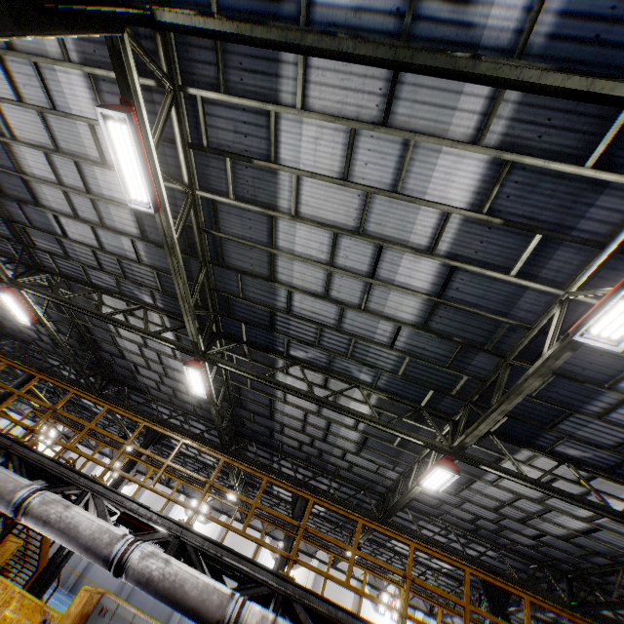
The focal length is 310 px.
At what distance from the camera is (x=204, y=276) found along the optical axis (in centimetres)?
822

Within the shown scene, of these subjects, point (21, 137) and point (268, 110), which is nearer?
point (268, 110)

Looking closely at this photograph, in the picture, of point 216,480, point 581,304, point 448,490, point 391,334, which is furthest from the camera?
point 216,480

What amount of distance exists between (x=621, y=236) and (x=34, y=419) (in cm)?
4160

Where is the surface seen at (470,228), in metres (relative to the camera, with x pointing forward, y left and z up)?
(5.41, -2.75, 1.45)

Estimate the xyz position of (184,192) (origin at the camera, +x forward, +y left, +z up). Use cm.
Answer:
(711, 290, 272)

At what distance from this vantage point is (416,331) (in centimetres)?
734

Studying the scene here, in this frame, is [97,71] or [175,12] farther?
[97,71]

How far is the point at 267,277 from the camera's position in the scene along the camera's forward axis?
7.92 metres

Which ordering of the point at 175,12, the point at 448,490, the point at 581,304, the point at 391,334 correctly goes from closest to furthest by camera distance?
the point at 175,12 → the point at 581,304 → the point at 391,334 → the point at 448,490

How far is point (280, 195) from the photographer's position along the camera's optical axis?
6297mm

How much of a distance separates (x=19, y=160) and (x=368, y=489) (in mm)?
17069

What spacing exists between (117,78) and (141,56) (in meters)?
0.59

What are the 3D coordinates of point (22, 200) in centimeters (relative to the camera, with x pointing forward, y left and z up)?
(944, 874, 338)

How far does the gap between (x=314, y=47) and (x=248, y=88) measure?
208 centimetres

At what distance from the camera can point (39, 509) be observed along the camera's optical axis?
5.16 meters

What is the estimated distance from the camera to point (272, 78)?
500 centimetres

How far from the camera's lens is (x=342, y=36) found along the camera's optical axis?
4.13 metres

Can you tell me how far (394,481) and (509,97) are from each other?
1314 cm

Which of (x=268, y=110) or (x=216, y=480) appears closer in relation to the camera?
(x=268, y=110)

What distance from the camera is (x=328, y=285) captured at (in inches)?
287

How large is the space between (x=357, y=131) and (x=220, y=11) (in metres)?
2.65

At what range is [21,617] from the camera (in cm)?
976
